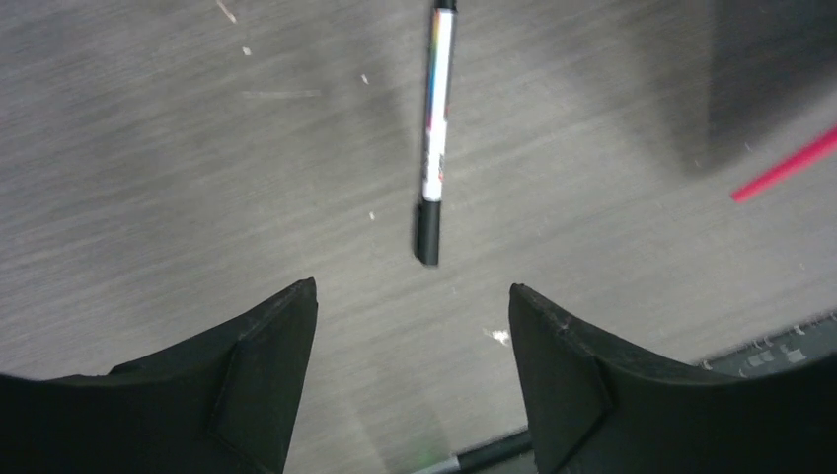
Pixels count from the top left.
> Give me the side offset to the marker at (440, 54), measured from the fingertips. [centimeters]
right 1.3
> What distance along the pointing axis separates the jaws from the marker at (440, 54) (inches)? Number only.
4.7
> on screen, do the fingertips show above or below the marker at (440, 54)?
below
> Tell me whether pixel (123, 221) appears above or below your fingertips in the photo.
above
